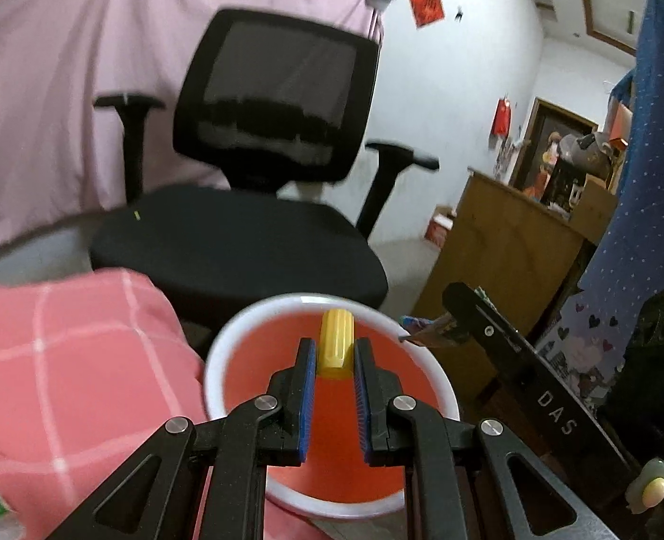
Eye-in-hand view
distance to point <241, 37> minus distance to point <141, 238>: 0.151 metres
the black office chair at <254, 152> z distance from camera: 0.677 metres
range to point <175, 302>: 0.340 metres
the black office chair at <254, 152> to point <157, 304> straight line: 0.516 metres
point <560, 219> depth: 0.583 metres
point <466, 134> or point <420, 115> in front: point <420, 115>
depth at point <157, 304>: 0.288 metres
